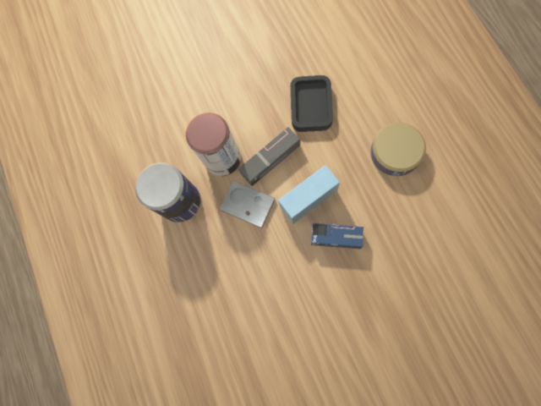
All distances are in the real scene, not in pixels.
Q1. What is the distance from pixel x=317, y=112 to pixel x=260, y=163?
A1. 14.0cm.

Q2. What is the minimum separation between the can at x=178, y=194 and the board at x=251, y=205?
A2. 3.6cm.

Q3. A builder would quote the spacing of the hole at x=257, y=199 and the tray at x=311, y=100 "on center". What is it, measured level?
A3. 19.6cm.

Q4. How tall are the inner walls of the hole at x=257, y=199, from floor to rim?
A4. 0.6cm.

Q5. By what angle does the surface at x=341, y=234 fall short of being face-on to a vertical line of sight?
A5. 0°.

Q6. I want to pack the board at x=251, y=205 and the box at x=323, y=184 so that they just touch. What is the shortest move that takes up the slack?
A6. 1.4cm.

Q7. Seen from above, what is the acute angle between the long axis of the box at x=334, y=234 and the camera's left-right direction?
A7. 5°.

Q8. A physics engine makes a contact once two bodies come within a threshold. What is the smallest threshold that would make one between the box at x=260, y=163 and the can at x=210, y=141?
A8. 1.0cm.

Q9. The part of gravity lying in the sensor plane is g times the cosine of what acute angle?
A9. 76°.

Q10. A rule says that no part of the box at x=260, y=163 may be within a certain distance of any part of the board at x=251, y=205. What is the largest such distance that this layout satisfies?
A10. 0.5cm.

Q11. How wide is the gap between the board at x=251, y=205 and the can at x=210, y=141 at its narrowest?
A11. 1.4cm.

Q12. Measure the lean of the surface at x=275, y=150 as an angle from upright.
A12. 90°.

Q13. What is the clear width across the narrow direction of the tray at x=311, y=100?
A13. 5.6cm.

